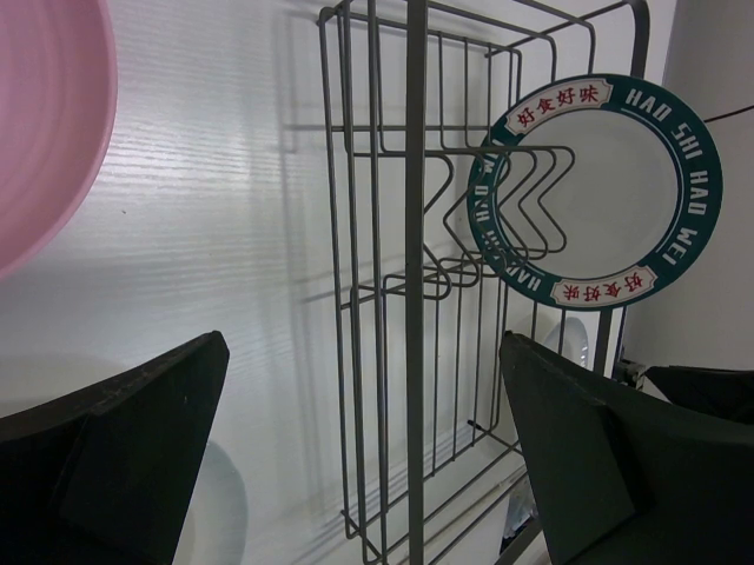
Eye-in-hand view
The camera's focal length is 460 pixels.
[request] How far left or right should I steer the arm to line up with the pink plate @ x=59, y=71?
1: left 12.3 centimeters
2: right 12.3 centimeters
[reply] 1
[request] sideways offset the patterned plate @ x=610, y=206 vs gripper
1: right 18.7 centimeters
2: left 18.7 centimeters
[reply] 1
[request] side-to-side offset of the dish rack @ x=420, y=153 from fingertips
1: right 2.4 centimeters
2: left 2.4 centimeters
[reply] 1
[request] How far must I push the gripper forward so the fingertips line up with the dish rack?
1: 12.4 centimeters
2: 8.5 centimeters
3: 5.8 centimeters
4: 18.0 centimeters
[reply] 2
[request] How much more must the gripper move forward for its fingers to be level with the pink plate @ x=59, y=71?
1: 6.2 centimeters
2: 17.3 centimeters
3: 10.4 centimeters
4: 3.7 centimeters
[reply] 3
